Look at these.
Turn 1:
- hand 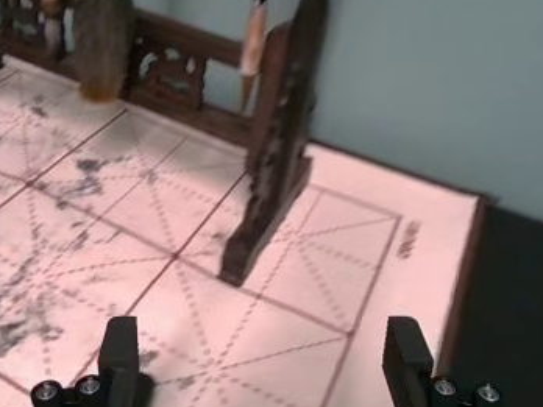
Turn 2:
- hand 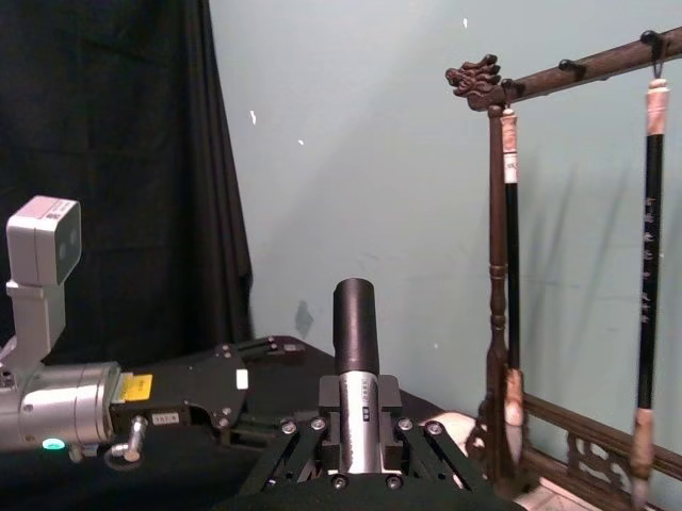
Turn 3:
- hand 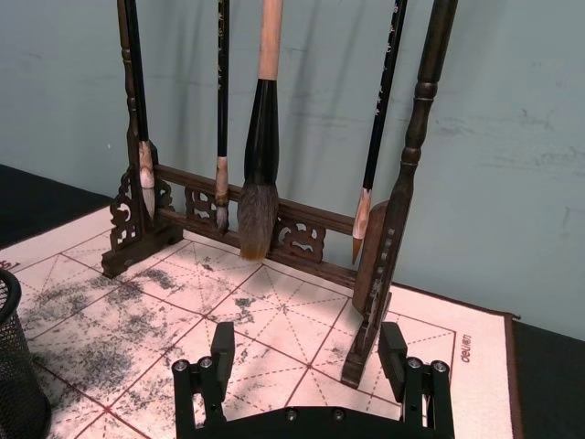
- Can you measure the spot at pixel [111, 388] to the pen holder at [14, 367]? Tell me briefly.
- ~0.074 metres
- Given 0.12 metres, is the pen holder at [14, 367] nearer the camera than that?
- nope
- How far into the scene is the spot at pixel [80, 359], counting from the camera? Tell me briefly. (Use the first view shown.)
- 0.279 metres from the camera.
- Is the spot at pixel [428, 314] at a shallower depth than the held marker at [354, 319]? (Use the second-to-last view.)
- nope
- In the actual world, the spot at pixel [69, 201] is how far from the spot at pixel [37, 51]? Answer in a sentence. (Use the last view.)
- I get 0.210 metres.
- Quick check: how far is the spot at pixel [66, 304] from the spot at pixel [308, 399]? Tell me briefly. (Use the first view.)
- Roughly 0.122 metres.
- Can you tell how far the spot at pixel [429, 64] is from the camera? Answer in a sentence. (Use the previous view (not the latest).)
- The depth is 0.484 metres.
